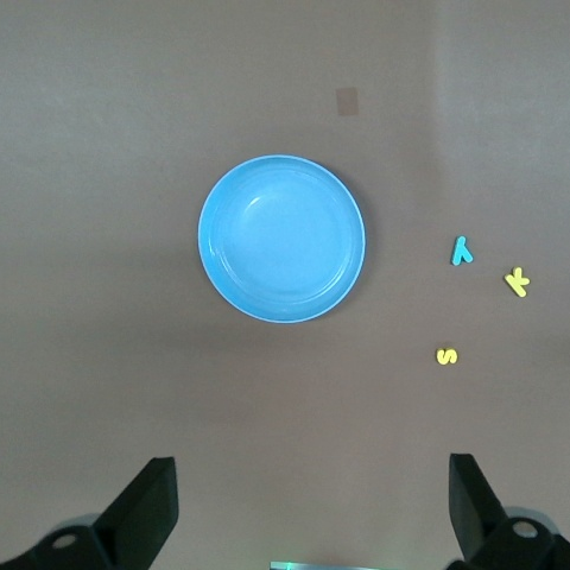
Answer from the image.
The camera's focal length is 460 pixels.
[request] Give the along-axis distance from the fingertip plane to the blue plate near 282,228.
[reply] Around 40.4 cm to go.
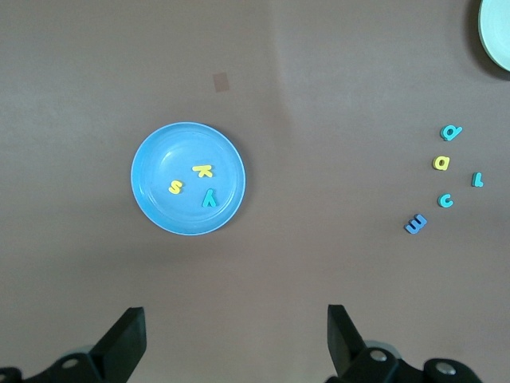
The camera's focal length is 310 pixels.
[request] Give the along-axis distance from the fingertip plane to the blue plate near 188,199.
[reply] Around 40.1 cm to go.
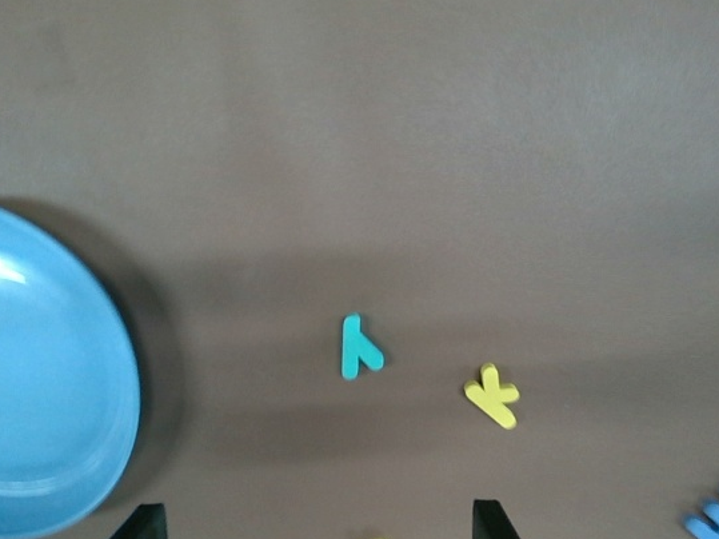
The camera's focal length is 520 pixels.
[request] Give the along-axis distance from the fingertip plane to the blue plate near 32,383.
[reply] Around 13.7 cm to go.
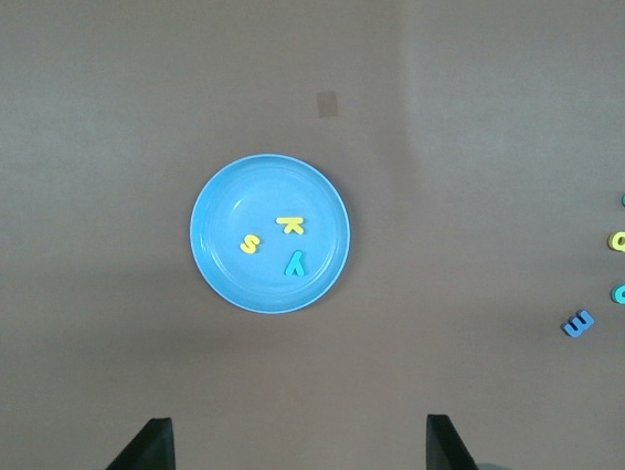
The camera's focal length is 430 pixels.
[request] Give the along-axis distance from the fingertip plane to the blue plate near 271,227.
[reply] Around 39.2 cm to go.
